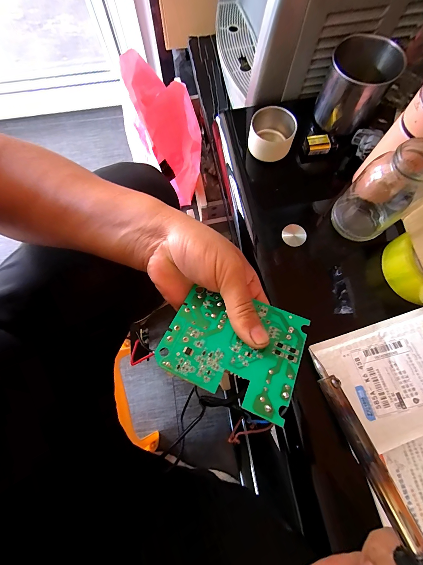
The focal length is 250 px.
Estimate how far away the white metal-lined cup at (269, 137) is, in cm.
38.4
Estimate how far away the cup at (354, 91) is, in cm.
37.2
